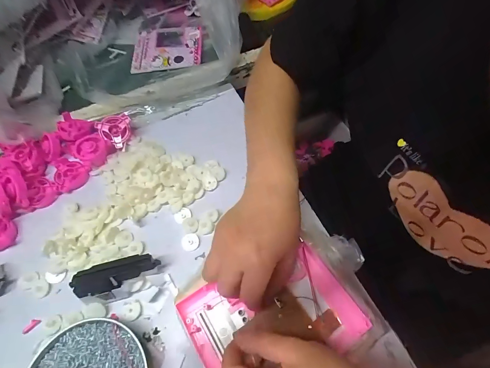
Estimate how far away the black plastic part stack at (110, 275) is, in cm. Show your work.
Endpoints: (70, 287), (161, 263)
Physical span ≈ 11.9 cm
Span in the image = √((161 - 70)² + (287 - 263)²) = 94 px
Focal length ≈ 270 px
Depth = focal length × physical span / span in the image = 270 × 11.9 / 94 = 34.2 cm
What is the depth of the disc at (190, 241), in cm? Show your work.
Endpoints: (181, 242), (199, 242)
Physical span ≈ 2.6 cm
Span in the image = 199 - 181 = 18 px
Depth = focal length × physical span / span in the image = 270 × 2.6 / 18 = 39.0 cm
